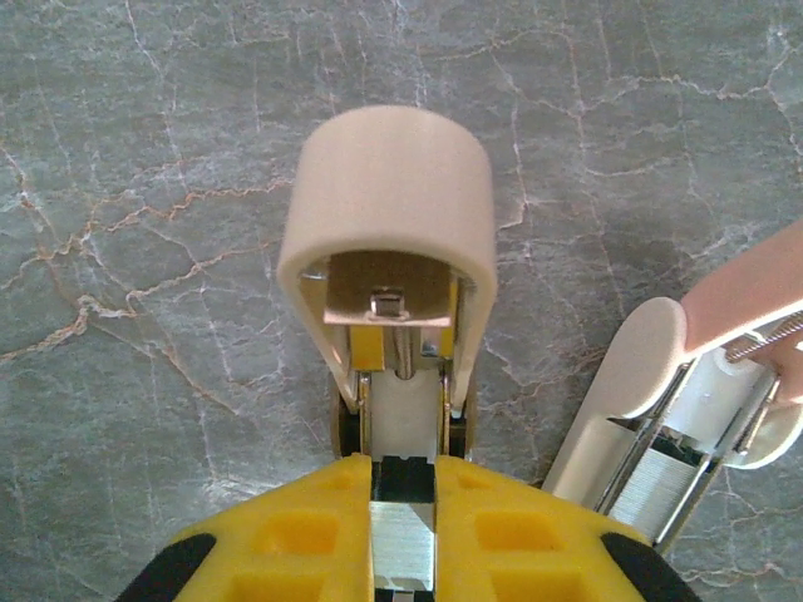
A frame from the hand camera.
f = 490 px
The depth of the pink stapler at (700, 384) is 9.1 cm.
